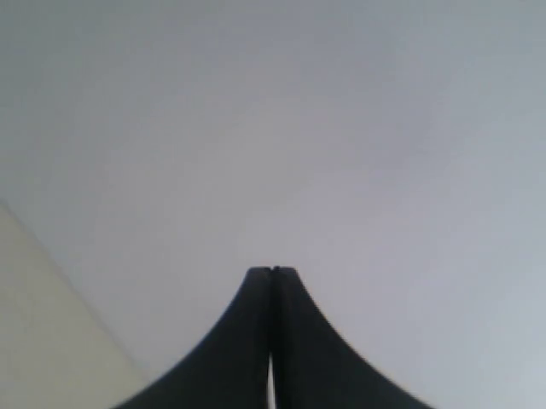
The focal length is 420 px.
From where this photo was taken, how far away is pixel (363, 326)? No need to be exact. 70 centimetres.
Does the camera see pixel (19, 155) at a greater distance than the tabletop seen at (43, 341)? Yes.
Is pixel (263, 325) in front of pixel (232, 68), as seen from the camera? Yes.
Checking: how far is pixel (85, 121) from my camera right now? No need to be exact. 62 centimetres.
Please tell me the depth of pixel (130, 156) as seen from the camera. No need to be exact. 63 centimetres.
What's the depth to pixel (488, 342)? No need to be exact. 72 centimetres.
